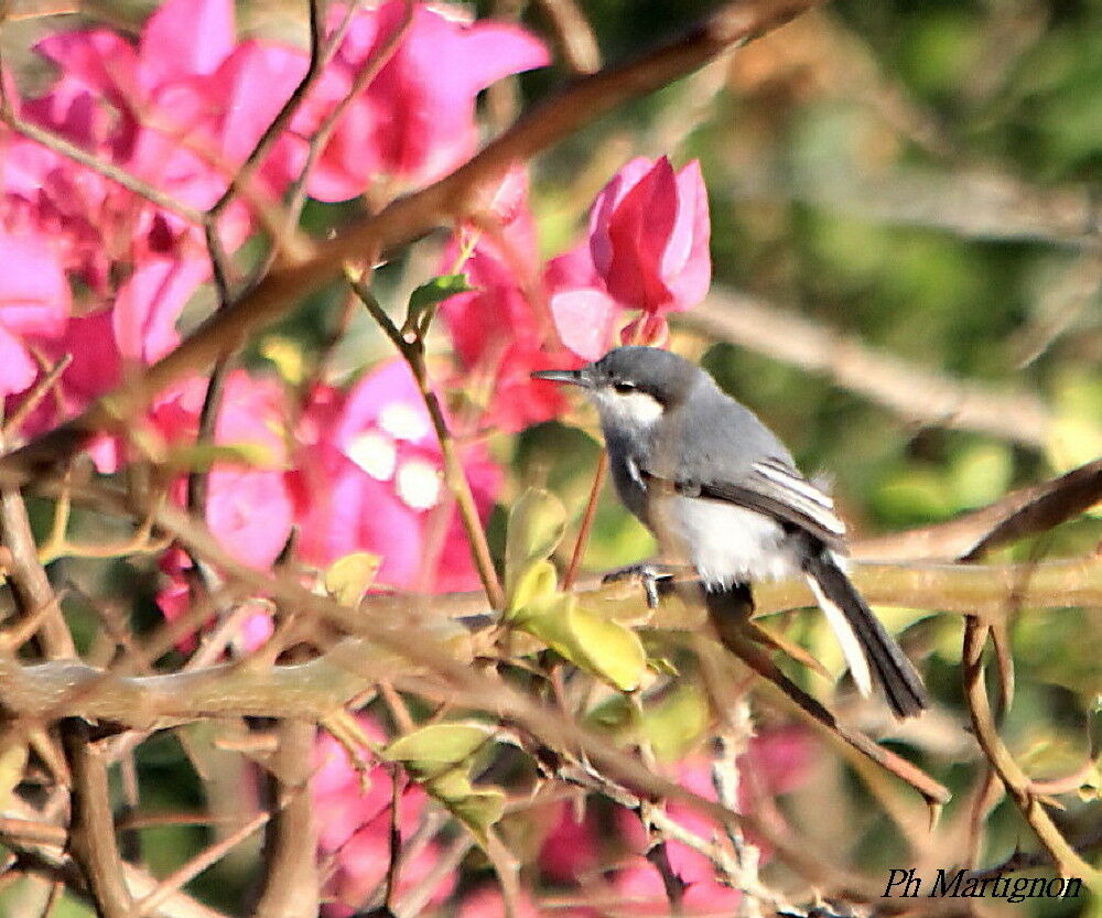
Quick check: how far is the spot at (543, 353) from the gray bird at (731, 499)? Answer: 13.7 cm
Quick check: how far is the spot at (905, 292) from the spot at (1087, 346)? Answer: 6.9 cm
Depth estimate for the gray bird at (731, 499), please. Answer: Around 51.5 cm.
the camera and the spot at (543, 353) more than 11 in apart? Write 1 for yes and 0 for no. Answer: 1
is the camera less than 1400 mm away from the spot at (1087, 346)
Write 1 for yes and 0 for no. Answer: 1
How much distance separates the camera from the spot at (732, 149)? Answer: It's 74.6 cm away.
